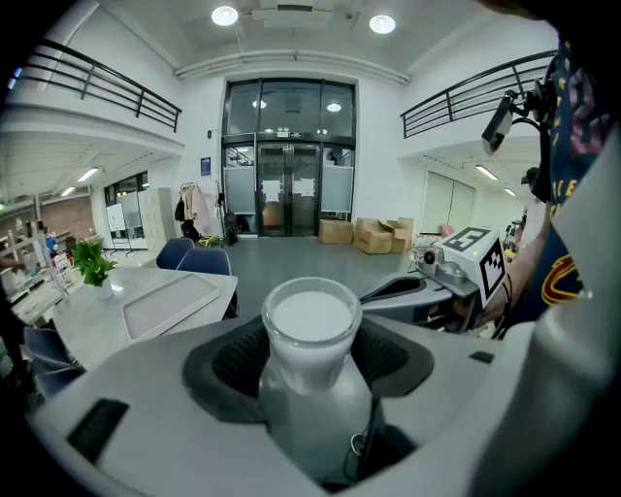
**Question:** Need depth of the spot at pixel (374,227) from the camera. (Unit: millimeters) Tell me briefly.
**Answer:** The spot at pixel (374,227) is at a depth of 3250 millimeters.

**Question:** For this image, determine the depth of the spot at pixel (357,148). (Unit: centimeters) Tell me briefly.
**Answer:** In this image, the depth of the spot at pixel (357,148) is roughly 337.1 centimeters.

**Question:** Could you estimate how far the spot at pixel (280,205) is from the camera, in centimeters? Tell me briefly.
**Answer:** Relative to the camera, the spot at pixel (280,205) sits at a depth of 383.5 centimeters.

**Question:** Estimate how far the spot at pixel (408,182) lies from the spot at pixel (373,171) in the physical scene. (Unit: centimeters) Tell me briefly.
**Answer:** Going straight from the spot at pixel (373,171) to the spot at pixel (408,182) covers 124.6 centimeters.

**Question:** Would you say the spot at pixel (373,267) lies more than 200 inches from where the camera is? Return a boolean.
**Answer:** false

